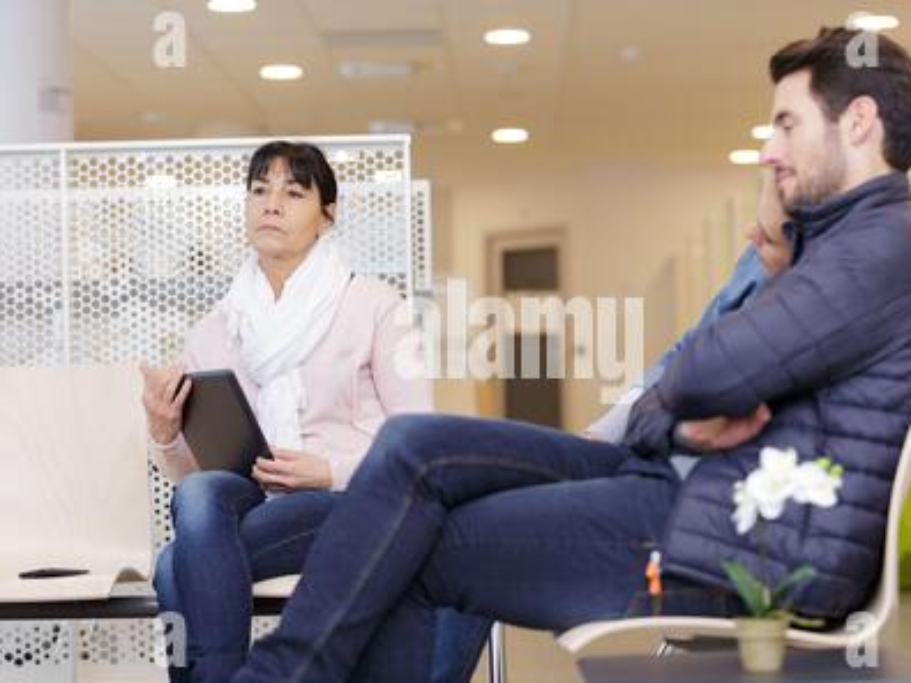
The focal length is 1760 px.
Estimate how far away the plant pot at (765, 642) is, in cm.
204.3
